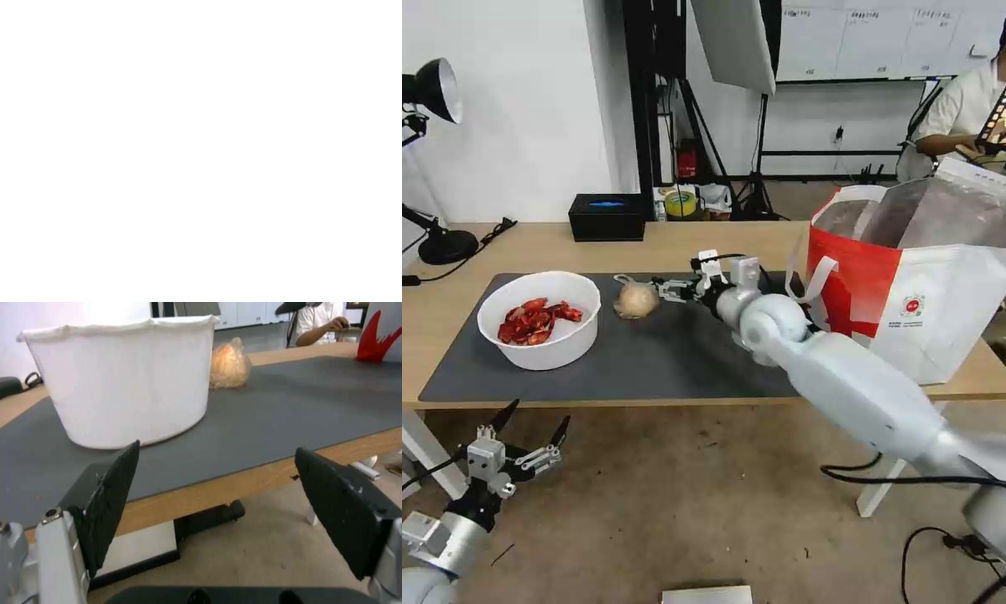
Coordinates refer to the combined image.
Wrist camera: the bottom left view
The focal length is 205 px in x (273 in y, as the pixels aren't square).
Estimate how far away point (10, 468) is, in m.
0.234
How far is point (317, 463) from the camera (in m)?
0.104
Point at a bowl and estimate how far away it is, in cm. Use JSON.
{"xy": [125, 381], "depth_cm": 21.1}
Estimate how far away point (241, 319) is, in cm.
282.0
